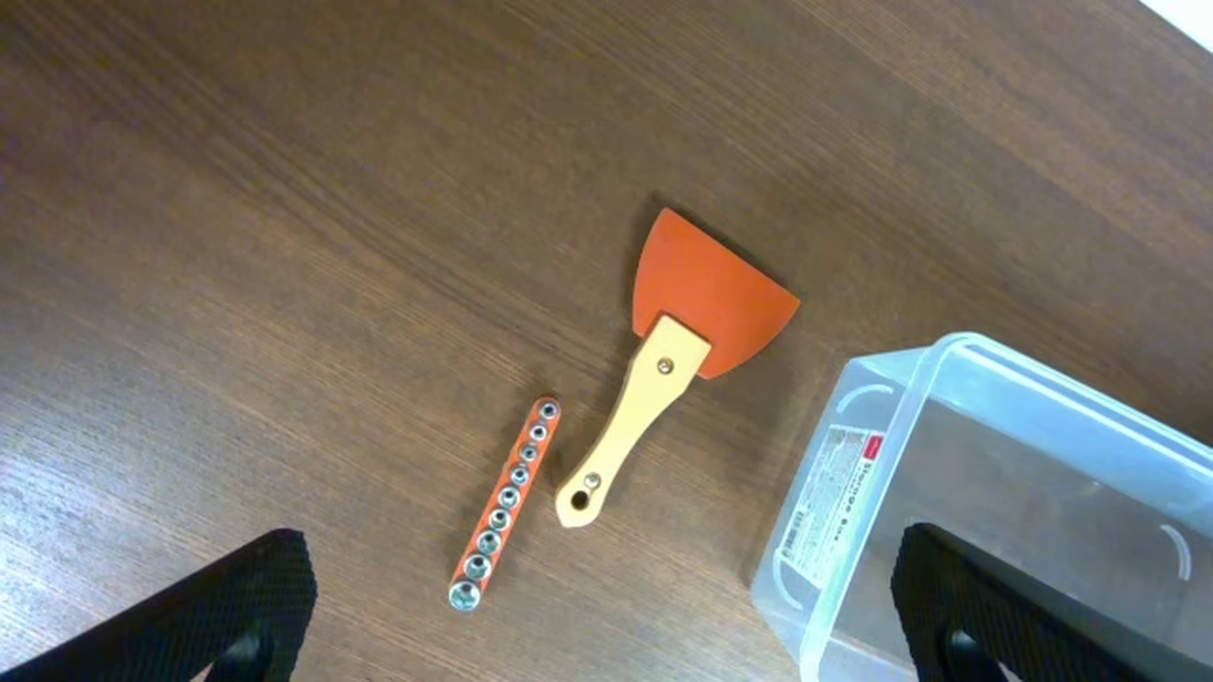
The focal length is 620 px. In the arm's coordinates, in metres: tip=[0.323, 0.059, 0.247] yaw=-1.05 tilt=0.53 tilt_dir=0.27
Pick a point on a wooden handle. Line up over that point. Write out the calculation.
Wooden handle: pixel (671, 353)
Where the gripper would land: (541, 428)
Offset right in the image ≈ 0.072 m
Offset up in the image ≈ 0.042 m
Image right, in the arm's axes = (cos(yaw), sin(yaw)) = (cos(-1.05), sin(-1.05)) = (0.498, -0.867)
Image up, in the arm's axes = (-sin(yaw), cos(yaw)) = (0.867, 0.498)
Move = offset right · image right + offset up · image up = 0.072 · (0.498, -0.867) + 0.042 · (0.867, 0.498) = (0.072, -0.042) m
New position = tip + move = (0.323, 0.059) + (0.072, -0.042) = (0.395, 0.017) m
Distance to move = √(0.072² + (-0.042)²) = 0.083 m
Lined up before moving (within 0.02 m)? 0.083 ≥ 0.02, so no
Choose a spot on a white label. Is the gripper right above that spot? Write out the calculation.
White label: pixel (819, 533)
Where the gripper would land: (541, 428)
Offset right in the image ≈ 0.138 m
Offset up in the image ≈ -0.049 m
Image right, in the arm's axes = (cos(yaw), sin(yaw)) = (cos(-1.05), sin(-1.05)) = (0.498, -0.867)
Image up, in the arm's axes = (-sin(yaw), cos(yaw)) = (0.867, 0.498)
Move = offset right · image right + offset up · image up = 0.138 · (0.498, -0.867) + (-0.049) · (0.867, 0.498) = (0.026, -0.144) m
New position = tip + move = (0.323, 0.059) + (0.026, -0.144) = (0.349, -0.085) m
Distance to move = √(0.026² + (-0.144)²) = 0.146 m
Lined up (within 0.02 m)? 0.146 ≥ 0.02, so no
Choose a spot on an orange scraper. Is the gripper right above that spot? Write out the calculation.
Orange scraper: pixel (713, 309)
Where the gripper would land: (541, 428)
Offset right in the image ≈ 0.097 m
Offset up in the image ≈ 0.068 m
Image right, in the arm's axes = (cos(yaw), sin(yaw)) = (cos(-1.05), sin(-1.05)) = (0.498, -0.867)
Image up, in the arm's axes = (-sin(yaw), cos(yaw)) = (0.867, 0.498)
Move = offset right · image right + offset up · image up = 0.097 · (0.498, -0.867) + 0.068 · (0.867, 0.498) = (0.107, -0.050) m
New position = tip + move = (0.323, 0.059) + (0.107, -0.050) = (0.430, 0.009) m
Distance to move = √(0.107² + (-0.050)²) = 0.118 m
Lined up (within 0.02 m)? 0.118 ≥ 0.02, so no
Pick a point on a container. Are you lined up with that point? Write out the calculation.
Container: pixel (967, 442)
Where the gripper would land: (541, 428)
Offset right in the image ≈ 0.272 m
Offset up in the image ≈ -0.011 m
Image right, in the arm's axes = (cos(yaw), sin(yaw)) = (cos(-1.05), sin(-1.05)) = (0.498, -0.867)
Image up, in the arm's axes = (-sin(yaw), cos(yaw)) = (0.867, 0.498)
Move = offset right · image right + offset up · image up = 0.272 · (0.498, -0.867) + (-0.011) · (0.867, 0.498) = (0.126, -0.241) m
New position = tip + move = (0.323, 0.059) + (0.126, -0.241) = (0.449, -0.182) m
Distance to move = √(0.126² + (-0.241)²) = 0.272 m
Lined up (within 0.02 m)? 0.272 ≥ 0.02, so no
